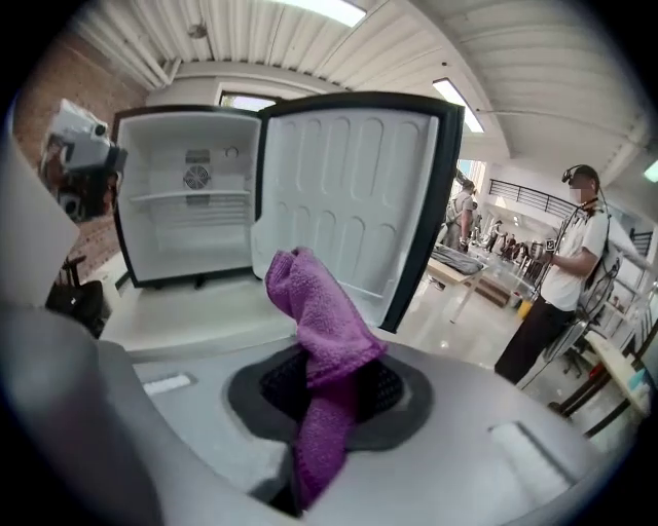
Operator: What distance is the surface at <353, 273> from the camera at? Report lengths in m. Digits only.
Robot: 0.309
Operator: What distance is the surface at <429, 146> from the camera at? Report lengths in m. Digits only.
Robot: 0.177
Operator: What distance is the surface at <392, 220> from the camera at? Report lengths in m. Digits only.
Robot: 0.245
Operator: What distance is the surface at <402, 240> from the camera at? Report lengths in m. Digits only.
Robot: 0.245
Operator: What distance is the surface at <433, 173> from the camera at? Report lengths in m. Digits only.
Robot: 0.191
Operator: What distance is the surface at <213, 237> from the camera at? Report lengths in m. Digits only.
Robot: 0.510
